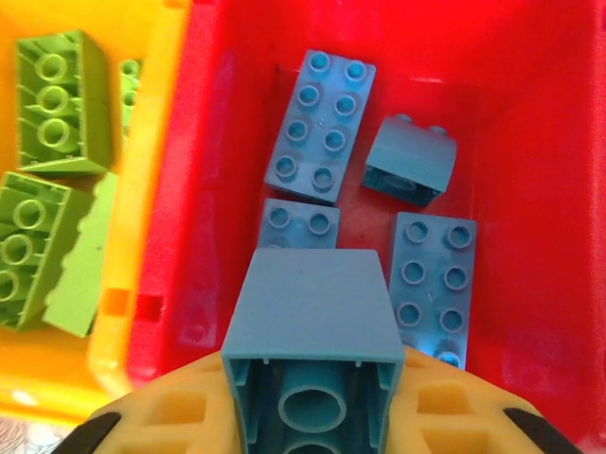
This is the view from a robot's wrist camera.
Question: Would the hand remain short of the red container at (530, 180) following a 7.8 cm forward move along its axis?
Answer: No.

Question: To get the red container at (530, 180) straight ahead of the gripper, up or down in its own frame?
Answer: Up.

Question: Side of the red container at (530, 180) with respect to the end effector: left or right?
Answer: Right.

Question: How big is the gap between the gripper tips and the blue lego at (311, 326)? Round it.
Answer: Approximately 3 cm.

